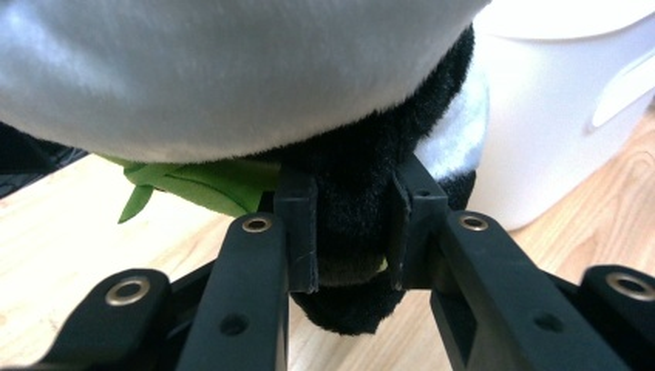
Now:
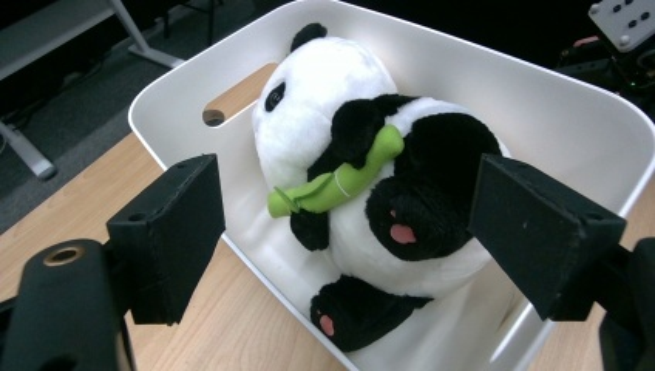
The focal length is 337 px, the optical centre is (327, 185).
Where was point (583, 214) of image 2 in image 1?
on the gripper
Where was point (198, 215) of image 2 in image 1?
on the gripper
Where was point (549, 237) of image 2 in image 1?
on the gripper
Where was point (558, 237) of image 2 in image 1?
on the gripper
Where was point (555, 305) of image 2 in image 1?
on the gripper
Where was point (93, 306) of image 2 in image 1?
on the gripper
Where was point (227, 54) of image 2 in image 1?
out of view
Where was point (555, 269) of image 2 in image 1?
on the gripper
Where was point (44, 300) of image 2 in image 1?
on the gripper
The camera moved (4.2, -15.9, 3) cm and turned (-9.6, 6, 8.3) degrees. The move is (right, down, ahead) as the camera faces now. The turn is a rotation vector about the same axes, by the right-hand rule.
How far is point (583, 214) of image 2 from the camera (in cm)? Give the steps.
Match in image 1: it moves with the camera, so can't triangulate
Estimated depth: about 6.8 cm
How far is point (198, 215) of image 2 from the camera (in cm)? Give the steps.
Match in image 1: it moves with the camera, so can't triangulate
Estimated depth: about 8.8 cm
